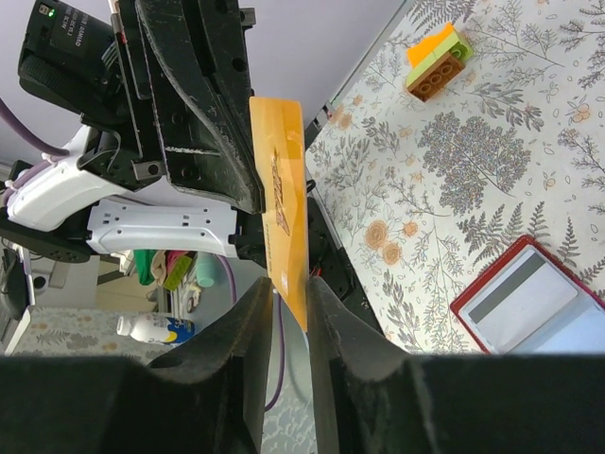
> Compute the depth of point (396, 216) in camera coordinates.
0.526 m
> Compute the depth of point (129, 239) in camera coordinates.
0.527 m
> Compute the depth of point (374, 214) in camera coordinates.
0.558 m
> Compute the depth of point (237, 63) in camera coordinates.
0.215 m
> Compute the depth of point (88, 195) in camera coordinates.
0.421 m
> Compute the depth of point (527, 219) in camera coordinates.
0.393 m
